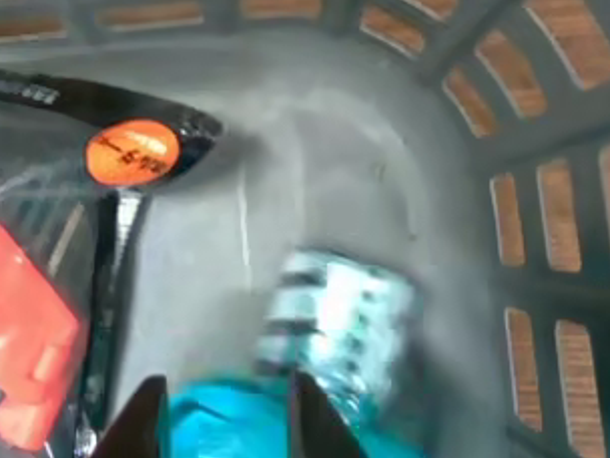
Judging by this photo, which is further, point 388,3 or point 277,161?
point 277,161

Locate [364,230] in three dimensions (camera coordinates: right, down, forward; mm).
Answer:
(15, 0, 176)

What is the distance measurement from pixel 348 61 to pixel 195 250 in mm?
65

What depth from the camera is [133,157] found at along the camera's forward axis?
0.143 metres

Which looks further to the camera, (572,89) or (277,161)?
(277,161)

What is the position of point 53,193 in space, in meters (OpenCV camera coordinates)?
(-0.059, -0.008, 0.148)

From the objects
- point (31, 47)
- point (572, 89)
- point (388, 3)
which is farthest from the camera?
point (31, 47)

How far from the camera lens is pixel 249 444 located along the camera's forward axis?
150mm

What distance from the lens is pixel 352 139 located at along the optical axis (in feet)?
0.575

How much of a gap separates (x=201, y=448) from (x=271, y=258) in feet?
0.171

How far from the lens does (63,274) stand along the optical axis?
15.2 cm

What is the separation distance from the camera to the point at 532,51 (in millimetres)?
123

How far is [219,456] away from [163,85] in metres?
0.095

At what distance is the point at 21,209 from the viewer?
14.6cm

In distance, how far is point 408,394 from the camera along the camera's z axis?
0.569 ft

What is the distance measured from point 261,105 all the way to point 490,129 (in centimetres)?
6.0

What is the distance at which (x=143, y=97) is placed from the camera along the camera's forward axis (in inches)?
5.94

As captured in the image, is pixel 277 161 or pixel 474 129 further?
pixel 277 161

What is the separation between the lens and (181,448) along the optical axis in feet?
0.493

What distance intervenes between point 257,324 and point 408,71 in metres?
0.076

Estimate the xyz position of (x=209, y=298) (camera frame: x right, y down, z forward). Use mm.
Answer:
(-26, 18, 176)

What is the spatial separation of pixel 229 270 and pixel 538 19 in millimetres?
98

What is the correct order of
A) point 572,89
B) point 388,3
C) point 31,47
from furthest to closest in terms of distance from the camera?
point 31,47, point 388,3, point 572,89
